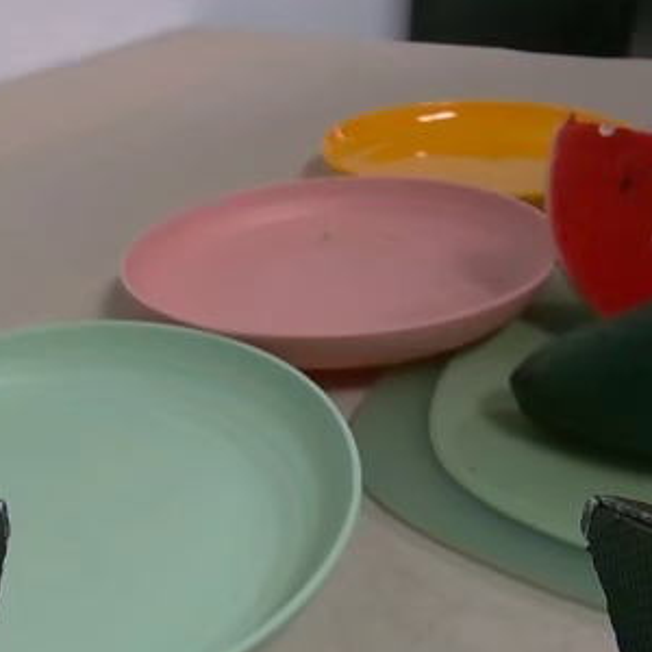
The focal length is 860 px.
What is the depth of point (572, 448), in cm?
27.3
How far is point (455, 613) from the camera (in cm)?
22.3
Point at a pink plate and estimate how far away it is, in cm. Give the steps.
Position in the image: (337, 274)
Endpoints: (125, 282), (552, 264)
Size in the image = √((552 − 125)² + (282 − 264)²) = 427 px
Actual size ≈ 17.7 cm
Distance = focal length × actual size / size in the image = 860 × 17.7 / 427 = 35.6 cm
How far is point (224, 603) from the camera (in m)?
0.227
